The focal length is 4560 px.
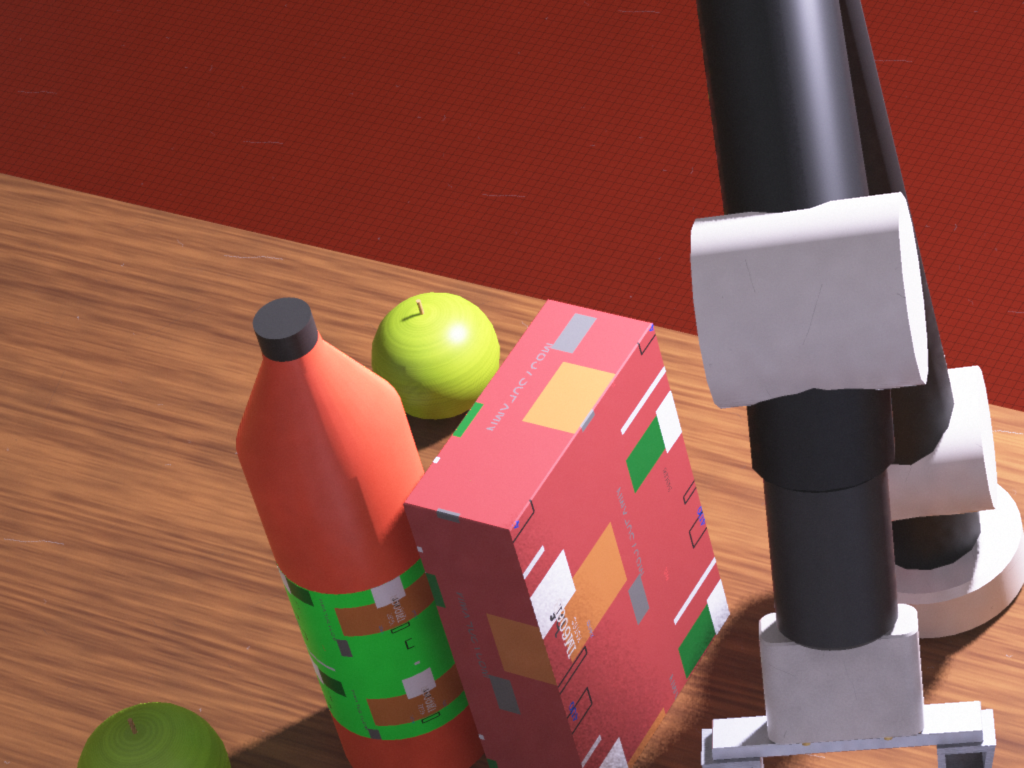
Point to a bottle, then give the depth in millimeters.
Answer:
(351, 546), 2324 millimeters

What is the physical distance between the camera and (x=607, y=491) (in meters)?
2.338

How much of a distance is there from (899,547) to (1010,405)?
1124 millimetres

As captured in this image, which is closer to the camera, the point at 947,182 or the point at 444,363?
the point at 444,363

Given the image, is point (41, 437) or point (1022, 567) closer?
point (1022, 567)

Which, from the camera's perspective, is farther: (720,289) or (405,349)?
(405,349)

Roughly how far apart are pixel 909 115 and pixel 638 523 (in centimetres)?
148.6

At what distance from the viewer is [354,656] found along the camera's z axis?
2382mm

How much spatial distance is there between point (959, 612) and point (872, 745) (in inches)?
21.61

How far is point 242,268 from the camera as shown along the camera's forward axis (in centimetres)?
278.8

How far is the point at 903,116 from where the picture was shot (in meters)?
3.808

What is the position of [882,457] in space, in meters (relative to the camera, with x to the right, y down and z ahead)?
(0.148, 0.029, 1.827)

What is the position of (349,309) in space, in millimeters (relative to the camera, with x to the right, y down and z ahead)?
(-98, -45, 2740)

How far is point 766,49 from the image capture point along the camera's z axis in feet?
6.084

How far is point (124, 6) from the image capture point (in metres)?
4.144

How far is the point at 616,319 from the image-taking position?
2350 millimetres

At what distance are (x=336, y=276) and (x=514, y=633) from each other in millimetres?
495

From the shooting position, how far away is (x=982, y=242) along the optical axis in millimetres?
3678
